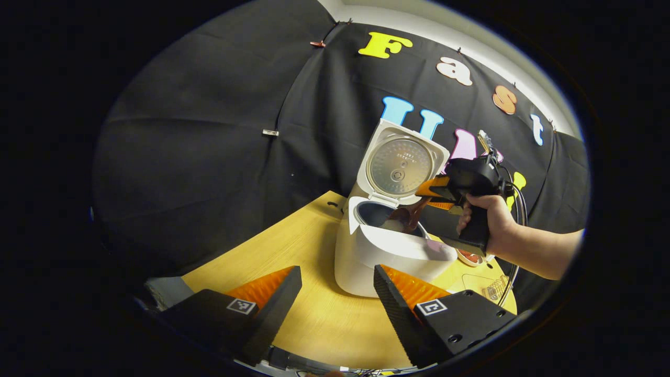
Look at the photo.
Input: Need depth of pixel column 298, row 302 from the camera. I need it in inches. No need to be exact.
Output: 10 inches.
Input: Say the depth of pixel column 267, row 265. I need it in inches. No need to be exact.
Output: 12 inches.
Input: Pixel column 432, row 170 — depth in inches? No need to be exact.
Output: 18 inches.
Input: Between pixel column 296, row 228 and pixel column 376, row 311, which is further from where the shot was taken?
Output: Pixel column 296, row 228.
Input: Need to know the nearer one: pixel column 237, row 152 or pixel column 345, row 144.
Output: Pixel column 237, row 152.
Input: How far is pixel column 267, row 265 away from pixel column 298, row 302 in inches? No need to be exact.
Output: 5 inches.
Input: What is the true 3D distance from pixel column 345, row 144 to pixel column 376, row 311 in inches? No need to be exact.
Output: 31 inches.
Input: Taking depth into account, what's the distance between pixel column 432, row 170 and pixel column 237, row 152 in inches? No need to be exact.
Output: 31 inches.
